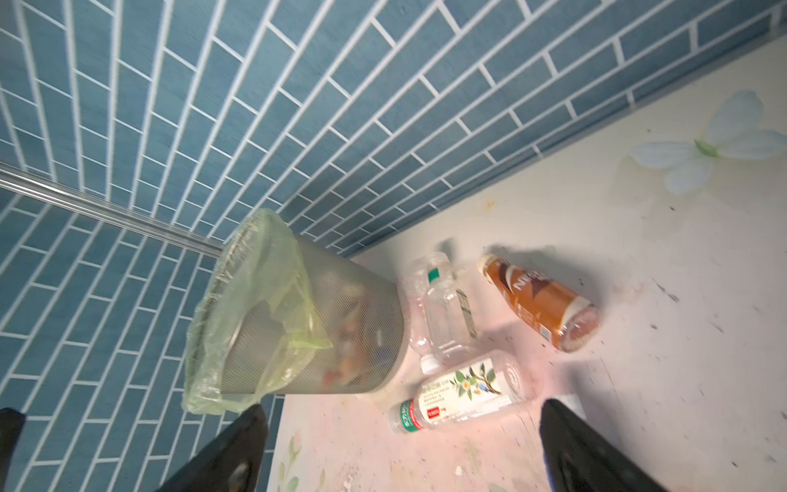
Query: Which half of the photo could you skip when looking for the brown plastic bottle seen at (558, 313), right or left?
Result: Left
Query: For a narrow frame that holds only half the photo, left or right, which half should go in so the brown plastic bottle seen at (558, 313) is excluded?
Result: Left
